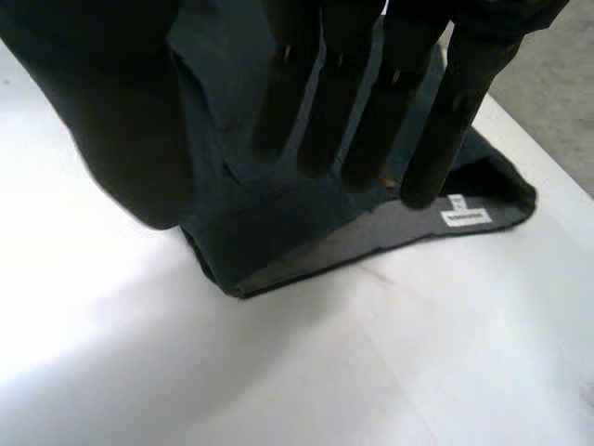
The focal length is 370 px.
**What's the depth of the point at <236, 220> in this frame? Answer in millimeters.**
236mm

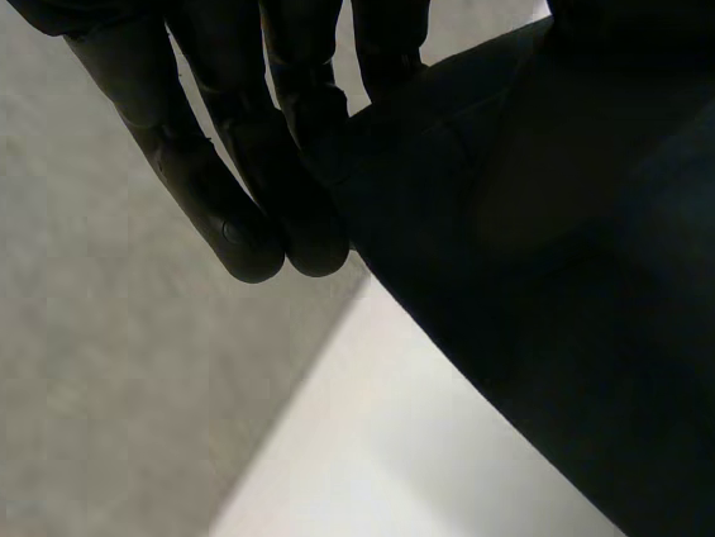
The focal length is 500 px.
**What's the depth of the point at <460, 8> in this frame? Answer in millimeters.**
726mm

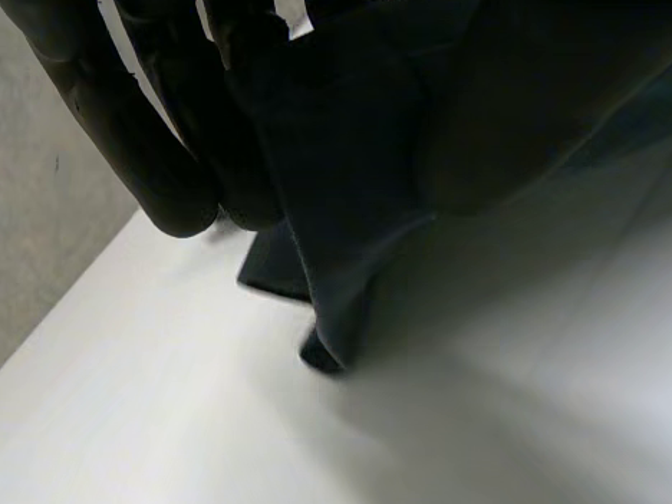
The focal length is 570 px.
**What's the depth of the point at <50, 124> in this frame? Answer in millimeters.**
617mm

